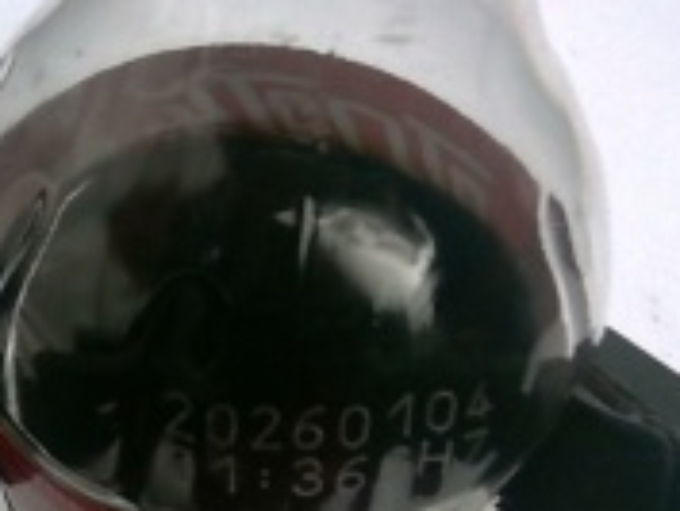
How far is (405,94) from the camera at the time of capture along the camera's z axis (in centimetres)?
6.9

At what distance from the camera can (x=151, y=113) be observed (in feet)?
0.219

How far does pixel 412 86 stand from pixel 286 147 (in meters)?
0.011

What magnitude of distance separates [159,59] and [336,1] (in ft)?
0.048

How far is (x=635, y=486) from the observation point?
0.085 meters

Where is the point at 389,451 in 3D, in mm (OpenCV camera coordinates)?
(4, 17, 72)

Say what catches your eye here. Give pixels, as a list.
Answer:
- small glass cola bottle (274, 324)

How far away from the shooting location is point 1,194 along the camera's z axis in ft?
0.233

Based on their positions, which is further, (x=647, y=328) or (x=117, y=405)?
(x=647, y=328)

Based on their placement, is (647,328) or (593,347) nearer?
(593,347)

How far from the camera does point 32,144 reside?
7.0 centimetres

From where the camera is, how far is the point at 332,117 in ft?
0.221

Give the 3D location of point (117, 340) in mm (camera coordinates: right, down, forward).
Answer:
(-18, 7, 67)

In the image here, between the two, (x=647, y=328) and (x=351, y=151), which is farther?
(x=647, y=328)

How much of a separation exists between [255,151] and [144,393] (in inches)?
0.85

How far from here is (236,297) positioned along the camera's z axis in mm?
66

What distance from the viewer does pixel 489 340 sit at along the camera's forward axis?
7.4 cm
